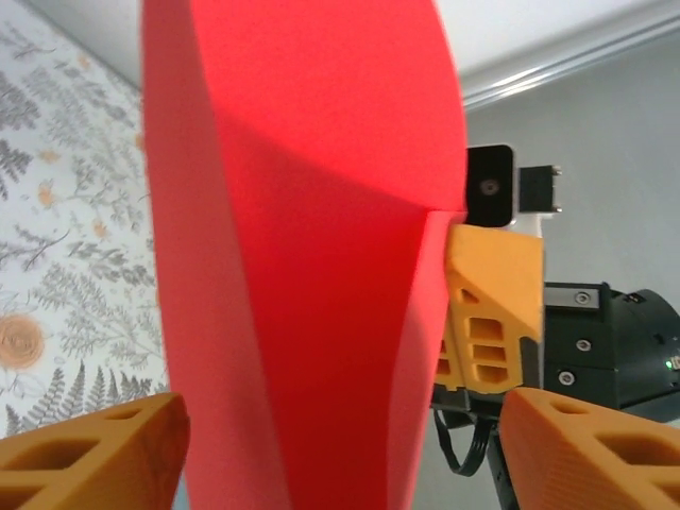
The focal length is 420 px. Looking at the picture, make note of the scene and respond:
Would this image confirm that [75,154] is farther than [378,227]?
Yes

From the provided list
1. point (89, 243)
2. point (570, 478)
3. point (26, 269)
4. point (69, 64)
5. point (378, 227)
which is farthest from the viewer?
point (69, 64)

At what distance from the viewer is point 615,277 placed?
68.9cm

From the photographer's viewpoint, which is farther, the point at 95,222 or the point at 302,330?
the point at 95,222

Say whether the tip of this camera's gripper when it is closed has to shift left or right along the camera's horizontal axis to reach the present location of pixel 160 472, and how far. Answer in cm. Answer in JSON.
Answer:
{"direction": "left", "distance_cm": 3.5}

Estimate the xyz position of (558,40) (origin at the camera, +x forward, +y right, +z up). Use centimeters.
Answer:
(74.4, 40.0, 38.5)

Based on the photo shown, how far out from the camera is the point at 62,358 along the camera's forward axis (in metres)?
0.33

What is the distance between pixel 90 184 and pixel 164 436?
412 millimetres

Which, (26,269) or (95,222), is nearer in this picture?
(26,269)

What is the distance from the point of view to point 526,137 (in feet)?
2.55

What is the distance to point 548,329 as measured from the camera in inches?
6.80

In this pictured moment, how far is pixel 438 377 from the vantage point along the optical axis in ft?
0.49

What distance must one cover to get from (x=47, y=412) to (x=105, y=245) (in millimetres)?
165

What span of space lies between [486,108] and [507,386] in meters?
0.78

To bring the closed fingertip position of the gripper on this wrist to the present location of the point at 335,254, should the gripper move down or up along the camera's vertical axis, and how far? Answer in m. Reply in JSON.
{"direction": "up", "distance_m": 0.035}

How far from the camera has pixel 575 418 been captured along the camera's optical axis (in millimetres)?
74

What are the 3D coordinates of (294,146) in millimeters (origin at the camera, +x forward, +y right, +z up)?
(79, -8, 21)

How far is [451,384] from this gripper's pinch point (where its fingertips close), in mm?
71

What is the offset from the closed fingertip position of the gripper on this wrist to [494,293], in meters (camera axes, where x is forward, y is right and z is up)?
(0.023, 0.043, 0.024)

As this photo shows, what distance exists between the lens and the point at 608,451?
0.06 metres

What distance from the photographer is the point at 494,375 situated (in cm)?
14.2

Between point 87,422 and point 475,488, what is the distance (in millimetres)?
733

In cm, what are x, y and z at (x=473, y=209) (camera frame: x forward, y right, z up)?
(20.8, 6.9, 2.3)

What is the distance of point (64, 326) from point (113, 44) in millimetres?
381

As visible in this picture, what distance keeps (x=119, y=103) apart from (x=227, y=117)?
51.7 centimetres

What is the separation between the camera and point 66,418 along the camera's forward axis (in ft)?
1.05

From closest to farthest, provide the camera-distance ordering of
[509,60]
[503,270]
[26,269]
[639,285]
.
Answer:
[503,270] < [26,269] < [639,285] < [509,60]
